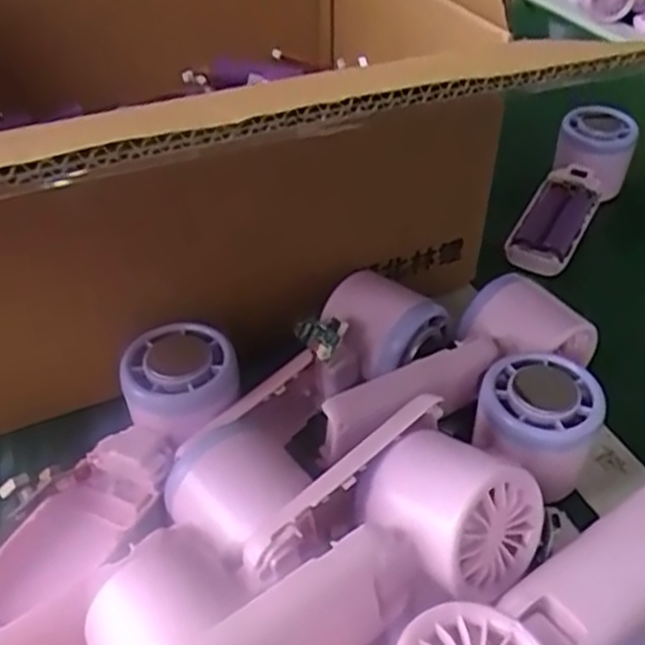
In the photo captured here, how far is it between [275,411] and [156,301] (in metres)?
0.08

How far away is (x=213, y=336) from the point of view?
38.1cm

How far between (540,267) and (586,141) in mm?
124

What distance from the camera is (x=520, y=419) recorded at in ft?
1.15

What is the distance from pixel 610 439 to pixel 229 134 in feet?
0.87

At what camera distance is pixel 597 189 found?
57.1 centimetres

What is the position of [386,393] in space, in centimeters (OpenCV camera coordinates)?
(3.0, 3.3, 35.9)

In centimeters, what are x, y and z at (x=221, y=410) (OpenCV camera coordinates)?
(-4.8, 4.2, 36.2)

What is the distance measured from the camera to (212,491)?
12.91 inches

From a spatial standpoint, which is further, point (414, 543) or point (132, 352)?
point (132, 352)

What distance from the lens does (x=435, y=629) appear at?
0.26 m

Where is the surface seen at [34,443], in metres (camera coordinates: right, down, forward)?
(-0.156, 0.065, 0.415)

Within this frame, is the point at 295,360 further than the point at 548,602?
Yes

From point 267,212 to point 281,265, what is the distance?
58 mm

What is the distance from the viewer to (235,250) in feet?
1.14

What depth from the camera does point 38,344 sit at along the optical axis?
36.0 centimetres

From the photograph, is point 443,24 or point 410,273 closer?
point 410,273

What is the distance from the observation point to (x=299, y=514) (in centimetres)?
29.4

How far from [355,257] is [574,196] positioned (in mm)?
215

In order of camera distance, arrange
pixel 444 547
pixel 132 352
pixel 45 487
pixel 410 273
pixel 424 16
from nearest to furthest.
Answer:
pixel 444 547, pixel 45 487, pixel 132 352, pixel 410 273, pixel 424 16

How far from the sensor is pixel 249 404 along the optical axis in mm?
365

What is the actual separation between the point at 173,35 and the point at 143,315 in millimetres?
295

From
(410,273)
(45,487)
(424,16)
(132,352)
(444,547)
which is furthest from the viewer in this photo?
(424,16)
